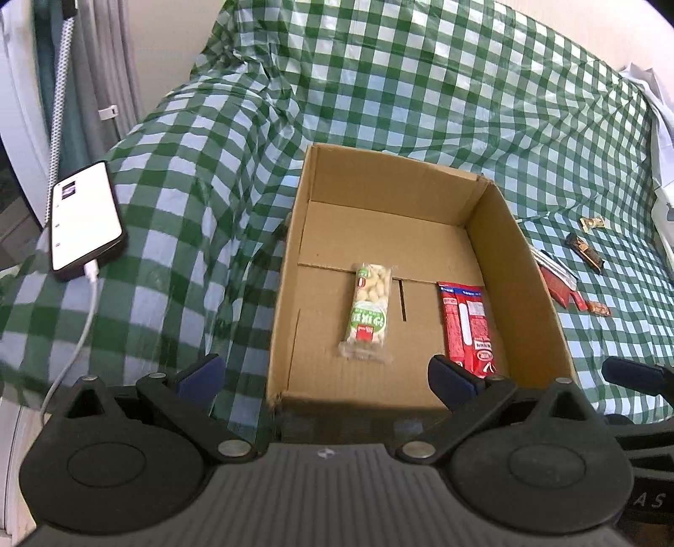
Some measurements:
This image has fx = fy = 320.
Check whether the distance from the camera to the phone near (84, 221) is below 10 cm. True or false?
false
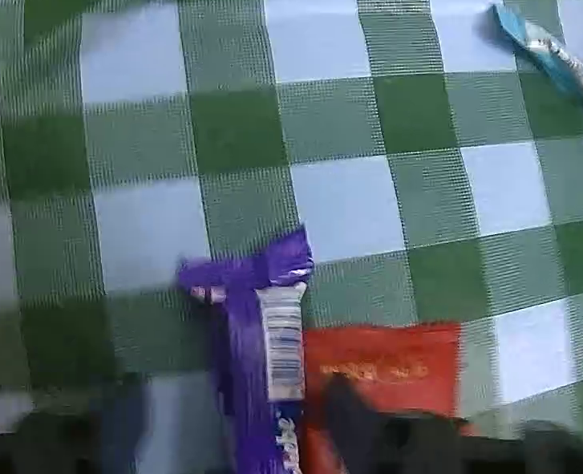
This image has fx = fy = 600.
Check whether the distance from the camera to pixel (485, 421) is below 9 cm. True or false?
false
